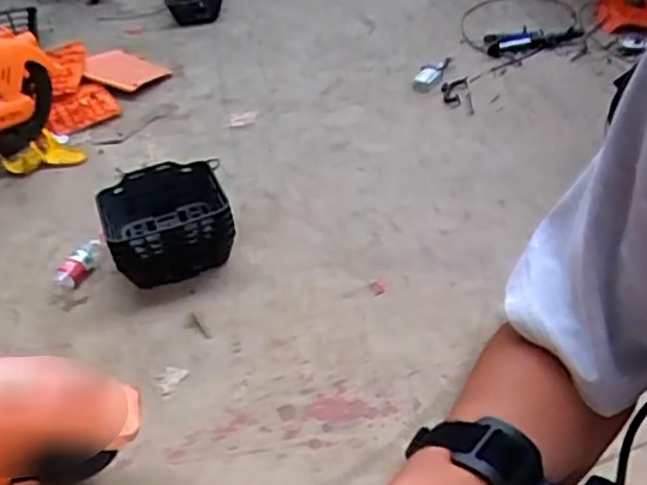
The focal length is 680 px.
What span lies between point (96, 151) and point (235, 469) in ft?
4.733

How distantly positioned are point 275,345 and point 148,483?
0.429 m

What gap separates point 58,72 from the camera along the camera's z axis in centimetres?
260.6

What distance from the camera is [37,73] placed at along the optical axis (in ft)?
7.965

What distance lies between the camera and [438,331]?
1671mm

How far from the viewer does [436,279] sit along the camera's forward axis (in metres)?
1.805

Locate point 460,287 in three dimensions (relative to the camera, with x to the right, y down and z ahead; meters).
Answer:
(0.359, 0.118, 1.779)

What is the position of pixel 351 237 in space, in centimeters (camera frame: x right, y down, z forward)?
(8.0, -1.5, 195.8)

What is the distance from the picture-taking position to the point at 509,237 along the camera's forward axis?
1906 mm

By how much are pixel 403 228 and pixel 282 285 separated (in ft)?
1.323

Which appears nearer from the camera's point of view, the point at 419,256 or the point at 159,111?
the point at 419,256

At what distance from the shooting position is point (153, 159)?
7.896ft

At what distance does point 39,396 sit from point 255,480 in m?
0.474

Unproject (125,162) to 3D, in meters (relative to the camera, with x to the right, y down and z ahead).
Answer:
(-0.691, -0.279, 2.392)

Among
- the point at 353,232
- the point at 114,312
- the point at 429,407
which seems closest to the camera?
the point at 429,407

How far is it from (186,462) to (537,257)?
121.1 centimetres

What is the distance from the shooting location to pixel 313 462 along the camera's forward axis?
1.411 metres

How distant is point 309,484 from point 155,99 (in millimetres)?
1786

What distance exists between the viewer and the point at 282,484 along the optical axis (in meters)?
1.385

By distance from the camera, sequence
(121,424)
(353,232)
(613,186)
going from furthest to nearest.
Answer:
(353,232), (121,424), (613,186)

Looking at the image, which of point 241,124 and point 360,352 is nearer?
point 360,352

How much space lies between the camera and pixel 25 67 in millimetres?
2342
